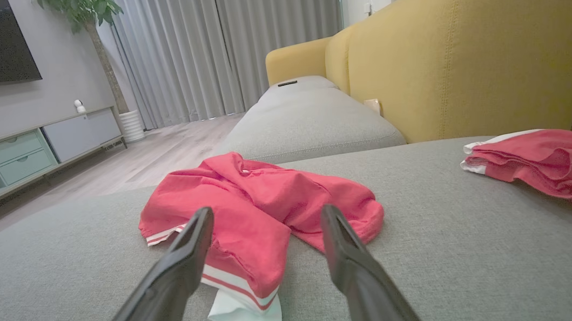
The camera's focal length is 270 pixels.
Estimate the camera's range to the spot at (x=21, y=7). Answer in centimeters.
238.6 centimeters
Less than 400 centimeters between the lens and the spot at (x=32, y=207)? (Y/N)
Y
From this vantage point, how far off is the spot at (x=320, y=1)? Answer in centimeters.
358.0 centimeters
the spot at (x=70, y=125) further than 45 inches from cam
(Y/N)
Y
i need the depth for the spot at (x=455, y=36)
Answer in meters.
0.576 meters
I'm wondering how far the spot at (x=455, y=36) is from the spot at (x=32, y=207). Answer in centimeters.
247.0 centimeters
